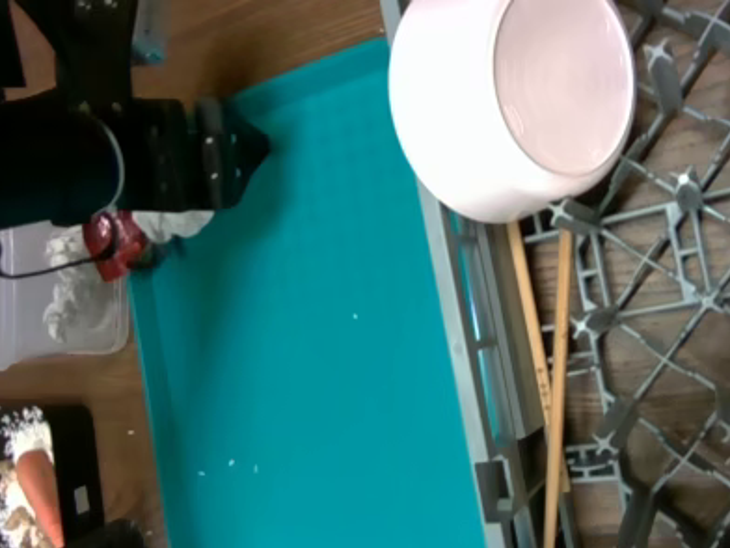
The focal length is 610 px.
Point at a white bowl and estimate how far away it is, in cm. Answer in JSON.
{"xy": [511, 68], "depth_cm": 23.6}
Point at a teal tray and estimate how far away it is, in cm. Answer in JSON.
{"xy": [321, 509], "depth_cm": 44.5}
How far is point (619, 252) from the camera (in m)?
0.34
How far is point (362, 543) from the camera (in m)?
0.43
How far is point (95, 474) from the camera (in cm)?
55.3
